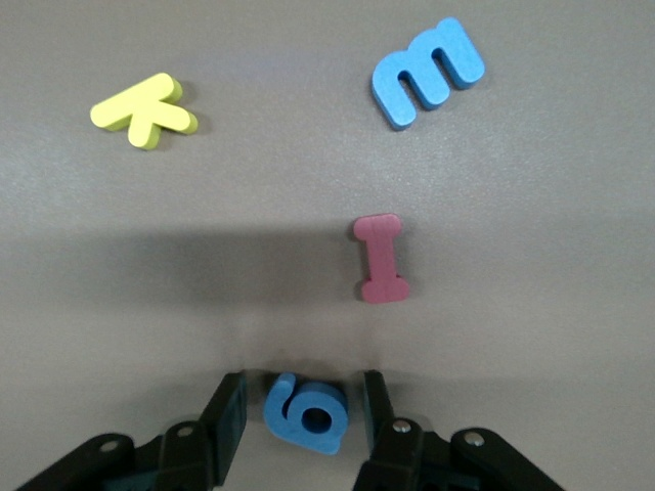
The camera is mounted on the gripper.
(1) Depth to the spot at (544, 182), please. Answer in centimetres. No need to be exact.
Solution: 14 centimetres
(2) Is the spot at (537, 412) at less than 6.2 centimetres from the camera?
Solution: No
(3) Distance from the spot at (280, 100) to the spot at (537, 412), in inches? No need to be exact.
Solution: 6 inches
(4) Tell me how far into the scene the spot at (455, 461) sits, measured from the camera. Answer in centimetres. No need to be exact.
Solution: 10 centimetres
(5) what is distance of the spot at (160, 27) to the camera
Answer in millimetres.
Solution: 145 millimetres
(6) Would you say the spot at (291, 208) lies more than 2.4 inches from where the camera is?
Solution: Yes
